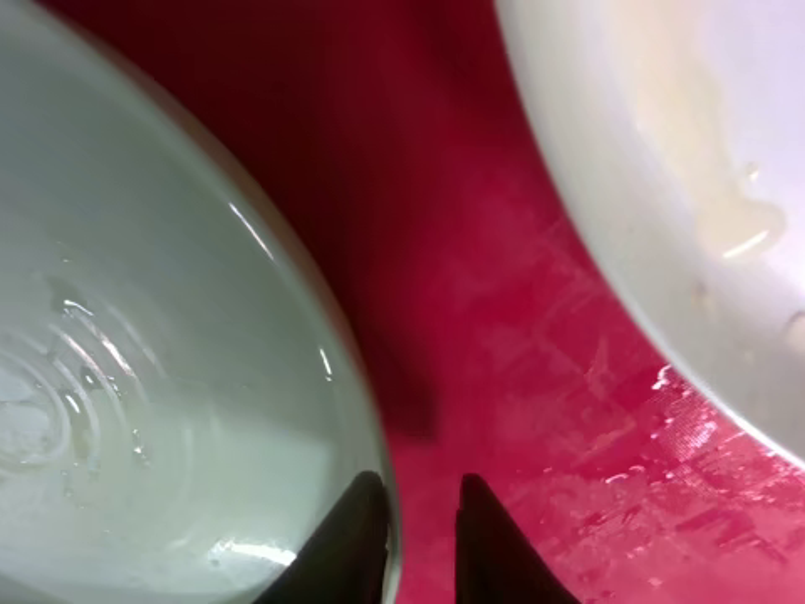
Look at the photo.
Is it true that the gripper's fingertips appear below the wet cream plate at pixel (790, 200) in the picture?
yes
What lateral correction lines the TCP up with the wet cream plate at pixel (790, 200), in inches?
right 2.0 inches
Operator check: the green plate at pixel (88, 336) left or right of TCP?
left
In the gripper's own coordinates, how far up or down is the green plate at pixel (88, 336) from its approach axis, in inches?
up 0.8 inches
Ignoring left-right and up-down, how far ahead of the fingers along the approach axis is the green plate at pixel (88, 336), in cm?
approx. 2.1 centimeters
